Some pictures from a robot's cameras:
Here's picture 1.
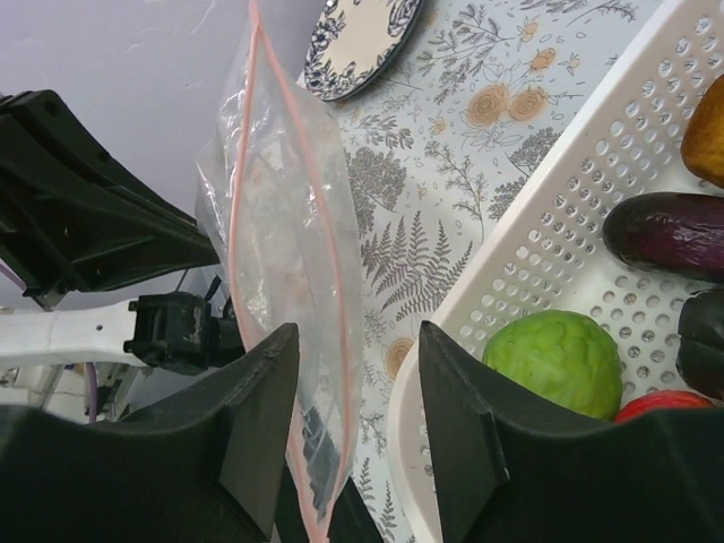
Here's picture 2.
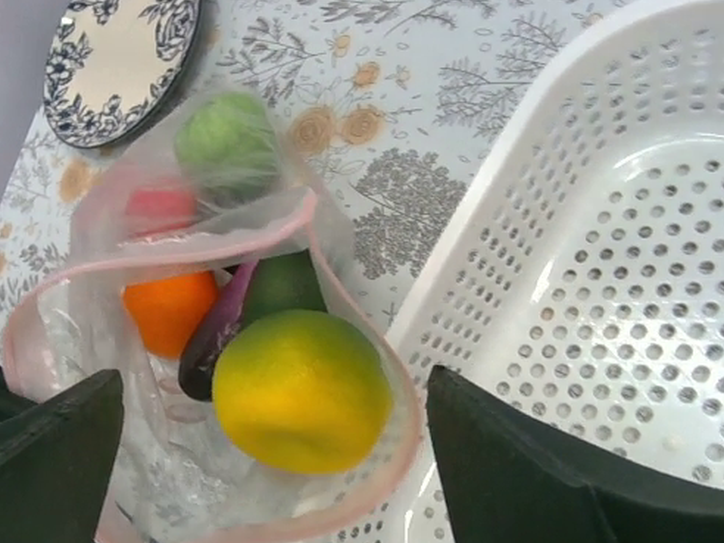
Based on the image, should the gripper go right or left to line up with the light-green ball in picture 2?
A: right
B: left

B: left

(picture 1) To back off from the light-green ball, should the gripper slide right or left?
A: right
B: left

B: left

